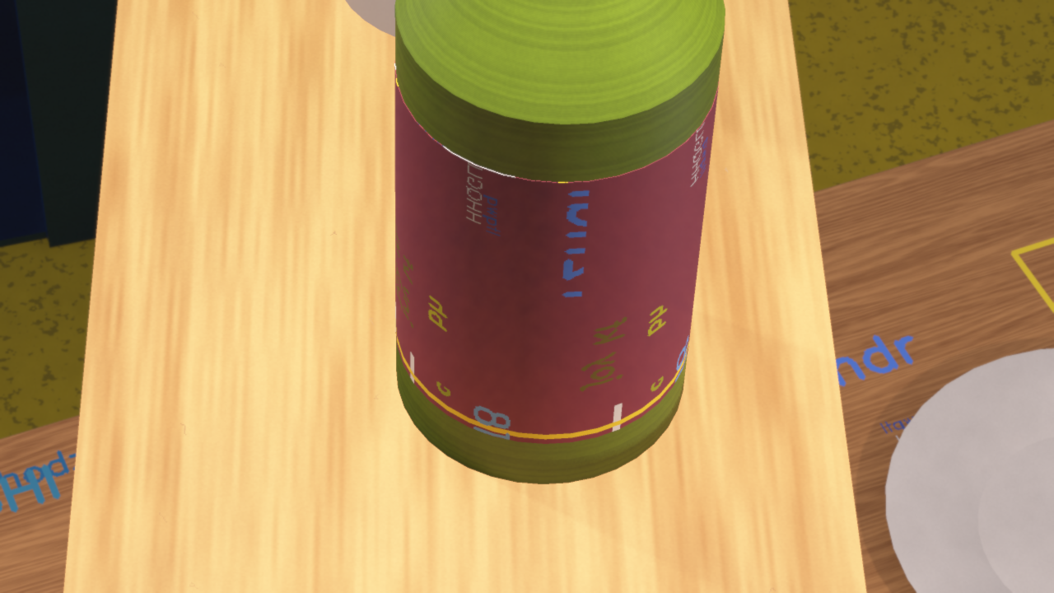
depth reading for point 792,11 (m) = 2.9
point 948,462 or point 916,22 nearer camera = point 948,462
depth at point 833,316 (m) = 1.4
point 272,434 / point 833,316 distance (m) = 0.7
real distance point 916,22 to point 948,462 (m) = 1.6
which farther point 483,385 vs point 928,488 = point 928,488
